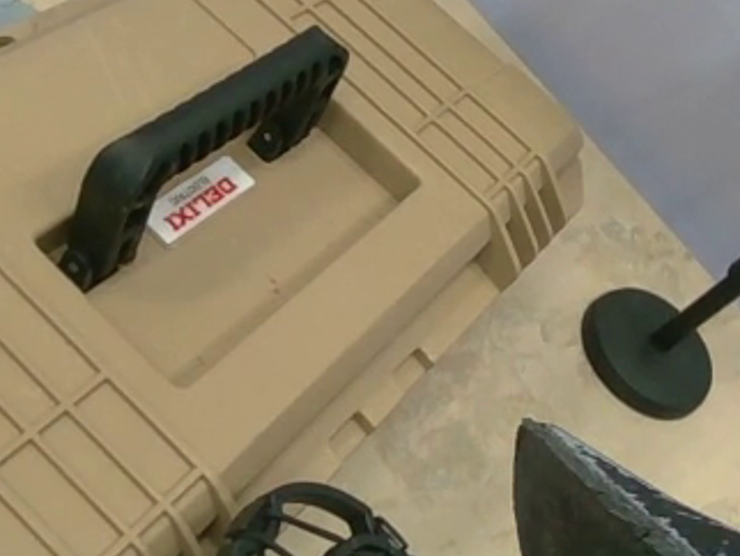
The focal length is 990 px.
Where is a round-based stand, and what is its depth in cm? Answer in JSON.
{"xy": [653, 377], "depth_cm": 74.2}
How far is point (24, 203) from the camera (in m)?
0.374
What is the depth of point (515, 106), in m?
0.518
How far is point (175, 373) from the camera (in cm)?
38.1
